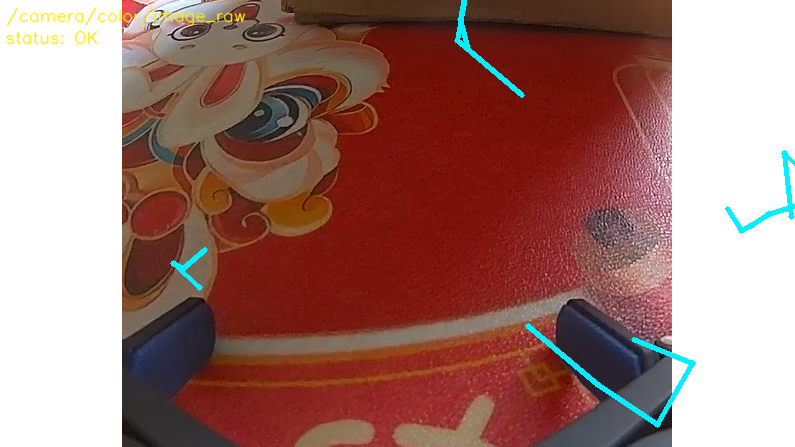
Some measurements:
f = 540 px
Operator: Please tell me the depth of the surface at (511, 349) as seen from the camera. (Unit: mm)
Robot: Close to 156 millimeters.
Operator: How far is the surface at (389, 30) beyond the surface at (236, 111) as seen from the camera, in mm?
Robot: Depth difference is 71 millimeters.
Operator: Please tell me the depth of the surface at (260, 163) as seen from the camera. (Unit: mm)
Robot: Close to 216 millimeters.
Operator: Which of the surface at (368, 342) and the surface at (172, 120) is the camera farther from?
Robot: The surface at (172, 120) lies farther out.
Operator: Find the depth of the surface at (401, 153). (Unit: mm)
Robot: About 223 millimeters.
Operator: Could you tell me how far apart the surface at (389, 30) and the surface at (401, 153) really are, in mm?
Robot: Around 127 millimeters, point to point.
